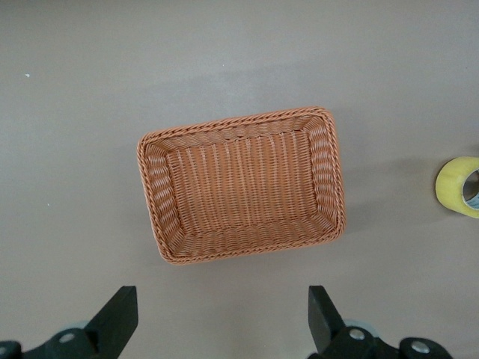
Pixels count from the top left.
From the image, the width of the basket is estimated at 241 millimetres.
The estimated length of the basket is 340 millimetres.
The camera sees the tape at a depth of 524 millimetres.
The Euclidean distance from the basket at column 239, row 123 to the tape at column 458, row 188 measures 415 millimetres.
